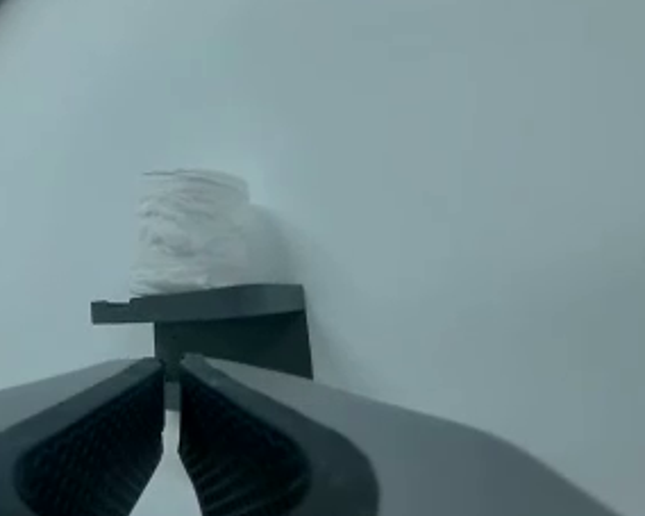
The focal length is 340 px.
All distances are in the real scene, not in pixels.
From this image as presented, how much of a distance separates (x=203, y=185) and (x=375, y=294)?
0.16 m

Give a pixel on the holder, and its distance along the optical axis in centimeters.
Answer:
(214, 317), 22.4 centimeters

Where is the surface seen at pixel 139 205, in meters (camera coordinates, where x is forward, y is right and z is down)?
(0.248, -0.144, -0.039)

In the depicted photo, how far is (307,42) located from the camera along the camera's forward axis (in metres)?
0.32

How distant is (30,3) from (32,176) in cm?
79.6

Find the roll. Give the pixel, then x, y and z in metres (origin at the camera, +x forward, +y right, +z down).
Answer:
(194, 230), at (0.242, -0.092, -0.018)

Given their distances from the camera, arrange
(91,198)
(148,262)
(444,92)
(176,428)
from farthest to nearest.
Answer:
(91,198) > (176,428) > (444,92) > (148,262)

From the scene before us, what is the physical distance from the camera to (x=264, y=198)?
323mm

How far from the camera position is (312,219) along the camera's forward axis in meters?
0.31

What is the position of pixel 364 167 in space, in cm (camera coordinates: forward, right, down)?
(29.9, 3.8, -7.5)

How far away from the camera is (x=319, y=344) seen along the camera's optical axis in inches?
11.68

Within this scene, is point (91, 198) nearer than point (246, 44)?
No

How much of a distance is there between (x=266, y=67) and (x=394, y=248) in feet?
0.74

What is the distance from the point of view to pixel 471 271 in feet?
0.88

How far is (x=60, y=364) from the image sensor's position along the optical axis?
389 millimetres

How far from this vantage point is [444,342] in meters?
0.27

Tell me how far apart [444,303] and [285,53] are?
27.8 cm

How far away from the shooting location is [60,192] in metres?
0.43

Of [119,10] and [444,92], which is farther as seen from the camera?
[119,10]
